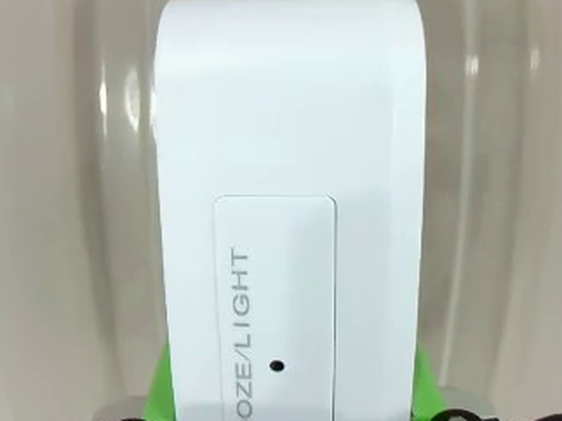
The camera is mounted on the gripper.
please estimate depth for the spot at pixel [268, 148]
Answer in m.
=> Around 0.097m.
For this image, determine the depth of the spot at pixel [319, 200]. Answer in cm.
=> The depth is 9.9cm.
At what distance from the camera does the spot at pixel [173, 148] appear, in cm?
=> Somewhere near 9.7cm.
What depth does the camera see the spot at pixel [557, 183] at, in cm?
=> The spot at pixel [557, 183] sits about 21.2cm away.
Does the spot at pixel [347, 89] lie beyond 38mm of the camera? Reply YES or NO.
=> YES
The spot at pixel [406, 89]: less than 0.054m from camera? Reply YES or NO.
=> NO
